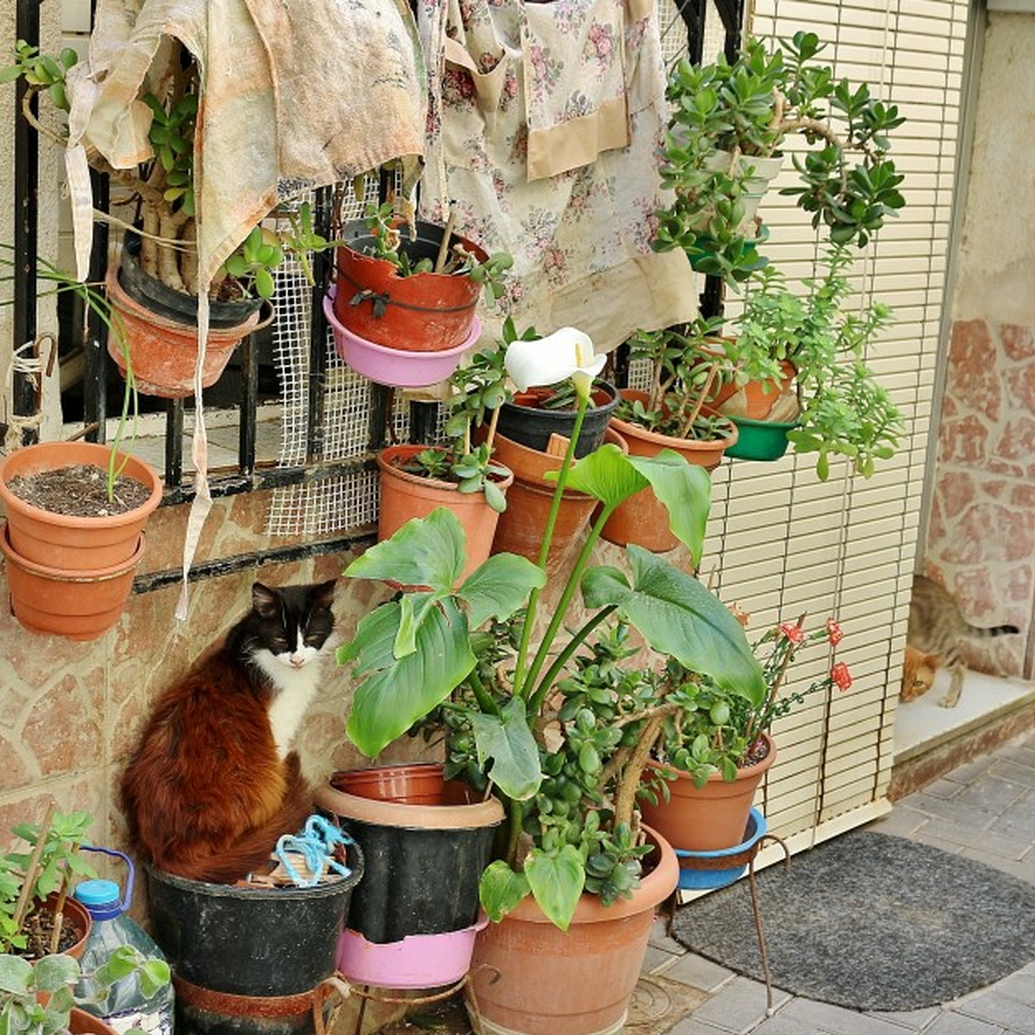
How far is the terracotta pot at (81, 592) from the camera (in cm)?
272.9
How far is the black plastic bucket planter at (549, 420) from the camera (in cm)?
348.4
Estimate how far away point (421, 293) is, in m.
3.113
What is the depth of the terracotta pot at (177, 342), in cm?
276.4
